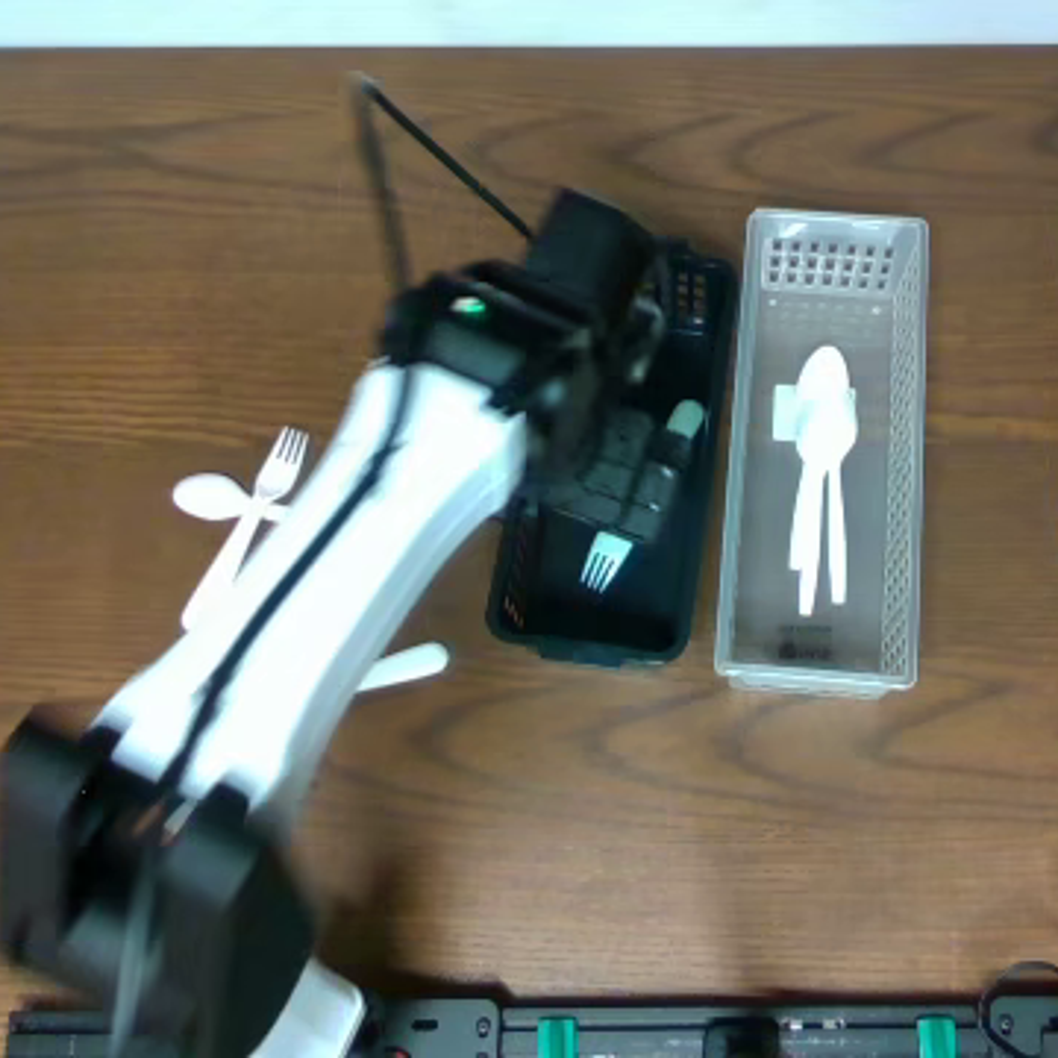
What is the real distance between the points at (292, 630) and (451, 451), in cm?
9.3
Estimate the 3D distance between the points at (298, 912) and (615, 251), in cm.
32.0
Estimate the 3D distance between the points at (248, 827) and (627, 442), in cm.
35.0
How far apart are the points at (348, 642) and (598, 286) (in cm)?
22.5
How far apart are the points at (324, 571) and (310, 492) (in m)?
0.036
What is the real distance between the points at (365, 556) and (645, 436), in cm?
26.4
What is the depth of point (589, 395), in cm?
58.8
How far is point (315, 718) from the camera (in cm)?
45.9
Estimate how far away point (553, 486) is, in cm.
68.9
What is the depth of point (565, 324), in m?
0.544
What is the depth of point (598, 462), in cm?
71.3
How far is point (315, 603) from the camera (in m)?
0.461
